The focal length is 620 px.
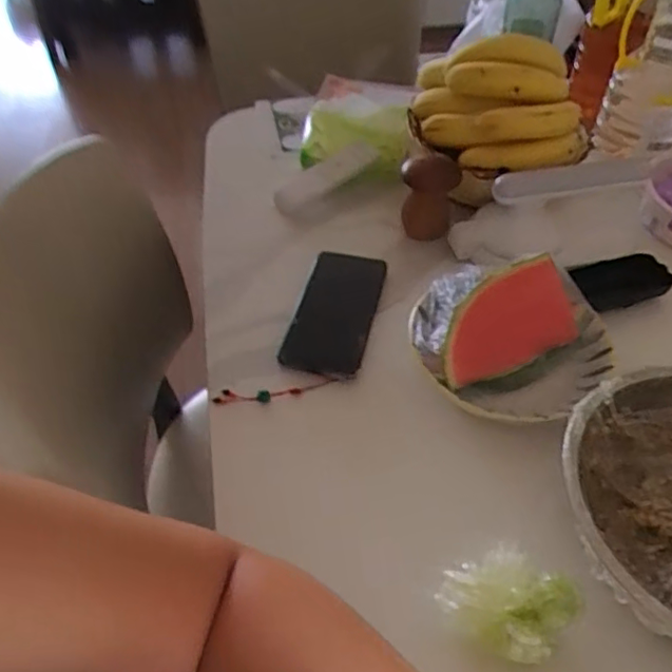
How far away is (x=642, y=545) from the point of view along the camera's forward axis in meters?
0.40

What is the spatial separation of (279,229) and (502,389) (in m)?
0.33

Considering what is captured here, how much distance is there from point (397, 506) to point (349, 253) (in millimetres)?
271

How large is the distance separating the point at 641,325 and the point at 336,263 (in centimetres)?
32.8

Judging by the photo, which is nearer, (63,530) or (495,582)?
(63,530)

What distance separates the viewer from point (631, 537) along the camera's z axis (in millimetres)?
408

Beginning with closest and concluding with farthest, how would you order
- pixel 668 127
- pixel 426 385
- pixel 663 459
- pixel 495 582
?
pixel 495 582 < pixel 663 459 < pixel 426 385 < pixel 668 127

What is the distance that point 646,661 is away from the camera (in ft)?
1.30

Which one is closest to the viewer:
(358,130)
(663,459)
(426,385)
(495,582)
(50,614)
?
(50,614)

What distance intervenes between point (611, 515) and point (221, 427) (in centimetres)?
32.2

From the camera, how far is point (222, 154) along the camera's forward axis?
0.89 meters

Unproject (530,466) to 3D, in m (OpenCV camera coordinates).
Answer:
(0.160, 0.108, 0.510)

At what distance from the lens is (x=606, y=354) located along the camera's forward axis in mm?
527

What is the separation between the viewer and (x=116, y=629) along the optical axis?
29.4cm

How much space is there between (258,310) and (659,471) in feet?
1.22

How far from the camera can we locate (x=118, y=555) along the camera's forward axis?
30.1 centimetres

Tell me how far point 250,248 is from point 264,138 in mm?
241

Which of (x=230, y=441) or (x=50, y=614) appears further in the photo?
(x=230, y=441)

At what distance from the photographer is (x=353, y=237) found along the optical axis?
0.70 m

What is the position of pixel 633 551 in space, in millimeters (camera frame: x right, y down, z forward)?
(194, 140, 403)

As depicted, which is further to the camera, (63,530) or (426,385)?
(426,385)

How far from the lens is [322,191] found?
28.77 inches

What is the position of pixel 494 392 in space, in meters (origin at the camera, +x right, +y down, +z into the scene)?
(0.133, 0.048, 0.519)
